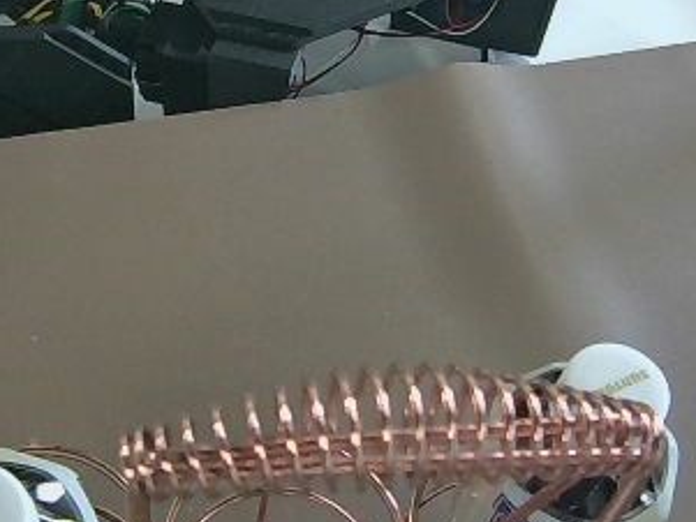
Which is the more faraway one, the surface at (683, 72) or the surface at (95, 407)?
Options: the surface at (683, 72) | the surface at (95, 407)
the surface at (683, 72)
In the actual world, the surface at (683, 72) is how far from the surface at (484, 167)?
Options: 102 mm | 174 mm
174 mm
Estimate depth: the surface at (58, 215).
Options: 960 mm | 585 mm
585 mm
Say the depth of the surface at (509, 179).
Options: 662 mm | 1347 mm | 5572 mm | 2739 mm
662 mm
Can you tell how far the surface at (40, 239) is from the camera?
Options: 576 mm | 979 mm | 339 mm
576 mm
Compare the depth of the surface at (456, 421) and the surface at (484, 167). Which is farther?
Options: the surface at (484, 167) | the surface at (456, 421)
the surface at (484, 167)
